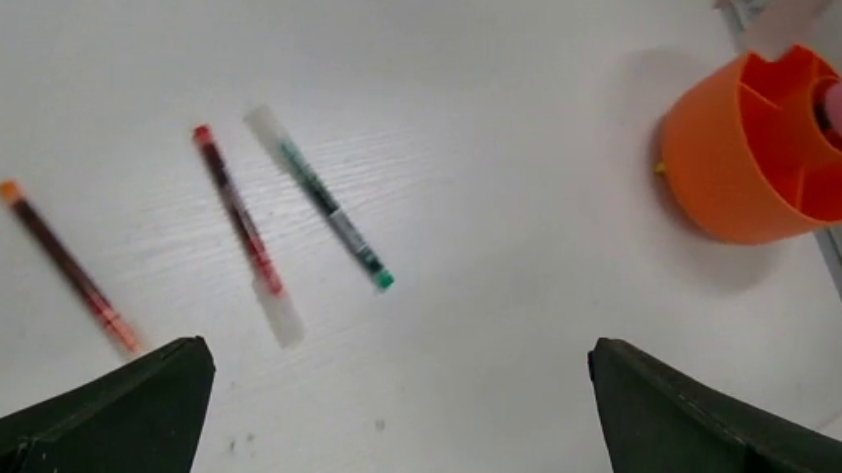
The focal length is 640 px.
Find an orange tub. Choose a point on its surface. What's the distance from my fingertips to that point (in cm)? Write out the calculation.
Where the fingertips would meet: at (400, 351), depth ≈ 14.9 cm
Orange tub: at (753, 170), depth ≈ 44.5 cm
Forward = object depth − fingertip depth = 44.5 − 14.9 = 29.6 cm
Right of the fingertips ≈ 23.6 cm
Down from the fingertips ≈ -9.4 cm
Distance = √(forward² + right² + down²) = √(29.6² + 23.6² + (-9.4)²) = 39.0 cm
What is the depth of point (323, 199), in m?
0.407
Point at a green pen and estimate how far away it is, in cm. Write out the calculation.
Pixel: (263, 121)
Edge pixels: (253, 110), (389, 285)
Apparent size = √((389 − 253)² + (285 − 110)²) = 222 px
Actual size ≈ 14.1 cm
Distance from the camera = focal length × actual size ÷ apparent size = 640 × 14.1 ÷ 222 = 40.6 cm
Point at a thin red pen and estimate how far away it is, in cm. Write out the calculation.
Pixel: (245, 227)
Edge pixels: (197, 127), (277, 295)
Apparent size = √((277 − 197)² + (295 − 127)²) = 186 px
Actual size ≈ 11.2 cm
Distance from the camera = focal length × actual size ÷ apparent size = 640 × 11.2 ÷ 186 = 38.5 cm
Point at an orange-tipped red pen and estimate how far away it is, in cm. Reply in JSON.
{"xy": [79, 279], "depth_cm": 34.1}
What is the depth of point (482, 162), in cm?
46.7
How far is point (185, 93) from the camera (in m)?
0.390
